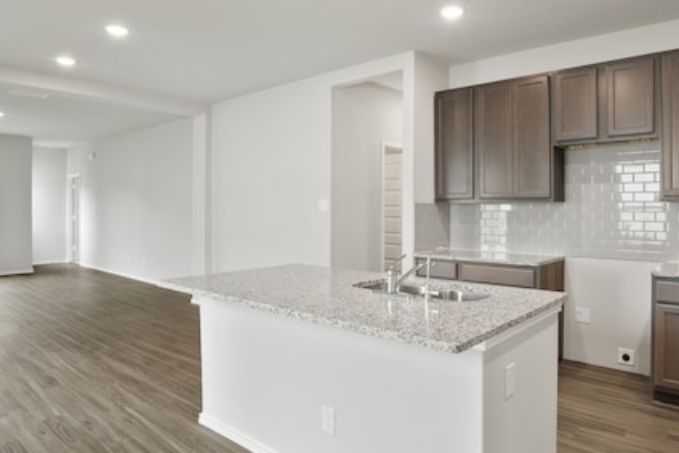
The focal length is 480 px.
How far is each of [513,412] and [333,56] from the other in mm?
3645

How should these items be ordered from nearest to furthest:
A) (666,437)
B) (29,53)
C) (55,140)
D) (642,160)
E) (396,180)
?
(666,437) → (642,160) → (29,53) → (396,180) → (55,140)

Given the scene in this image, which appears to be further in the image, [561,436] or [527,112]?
[527,112]

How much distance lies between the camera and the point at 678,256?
11.6ft

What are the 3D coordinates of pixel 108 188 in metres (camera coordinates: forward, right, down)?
(10.02, -4.62, -0.80)

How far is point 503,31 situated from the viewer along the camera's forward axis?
12.4ft

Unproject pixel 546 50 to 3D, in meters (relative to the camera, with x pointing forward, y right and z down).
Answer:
(4.12, 1.87, -1.59)

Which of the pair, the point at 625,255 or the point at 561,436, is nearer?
the point at 561,436

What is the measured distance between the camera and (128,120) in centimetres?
808

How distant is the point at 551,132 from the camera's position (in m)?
3.85

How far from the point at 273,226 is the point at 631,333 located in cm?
391

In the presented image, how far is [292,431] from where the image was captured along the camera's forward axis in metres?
2.55

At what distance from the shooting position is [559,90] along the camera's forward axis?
378 cm

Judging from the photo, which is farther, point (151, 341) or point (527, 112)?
point (151, 341)

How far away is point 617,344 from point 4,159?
10850mm

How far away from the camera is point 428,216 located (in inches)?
181

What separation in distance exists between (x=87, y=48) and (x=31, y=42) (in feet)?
1.39

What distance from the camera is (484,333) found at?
1.67 meters

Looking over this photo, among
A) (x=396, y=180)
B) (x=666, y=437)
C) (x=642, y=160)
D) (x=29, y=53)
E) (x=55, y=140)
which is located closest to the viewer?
(x=666, y=437)

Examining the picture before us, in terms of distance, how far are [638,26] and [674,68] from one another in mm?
618

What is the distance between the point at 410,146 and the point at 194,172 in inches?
152

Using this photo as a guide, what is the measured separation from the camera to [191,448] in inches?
111

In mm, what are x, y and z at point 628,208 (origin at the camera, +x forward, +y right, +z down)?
(3749, 2355, -145)
